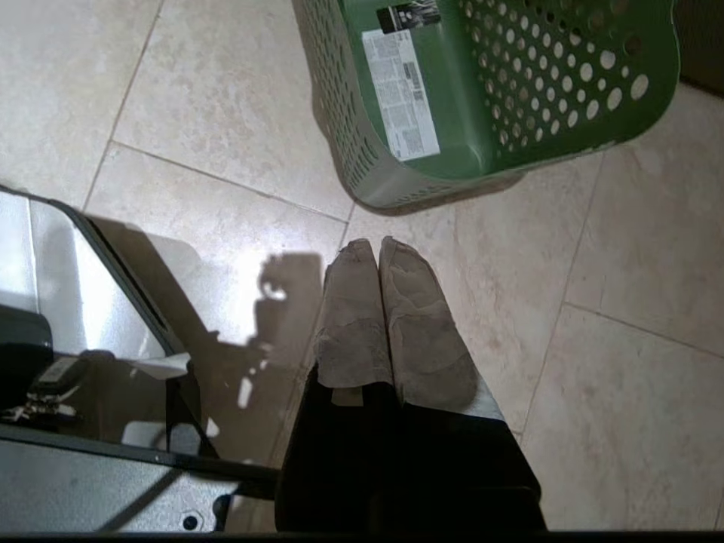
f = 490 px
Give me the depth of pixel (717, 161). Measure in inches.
It's roughly 30 in from the lens.

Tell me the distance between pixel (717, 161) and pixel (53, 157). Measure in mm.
About 969 mm.

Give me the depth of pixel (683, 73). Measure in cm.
Close to 74 cm.

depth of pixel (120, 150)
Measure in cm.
Pixel (120, 150) sits about 64 cm away.

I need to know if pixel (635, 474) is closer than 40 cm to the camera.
No

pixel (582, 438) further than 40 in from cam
No

